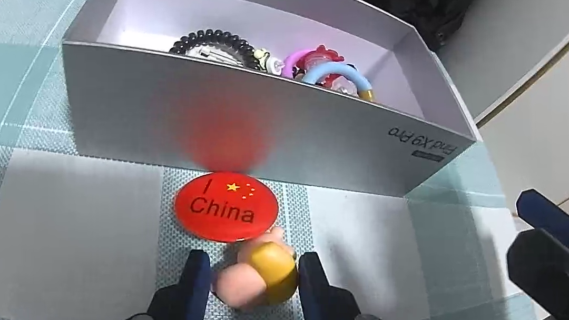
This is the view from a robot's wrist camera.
With sorted(objs, key=lambda o: o.x), would the teal plaid cloth at pixel x=5, y=238 appear before or after a detection at the image's centre column? Answer: Before
If this photo were rotated 90 degrees clockwise, would the grey box at pixel x=142, y=103 end up nearer the top or bottom? Answer: Top
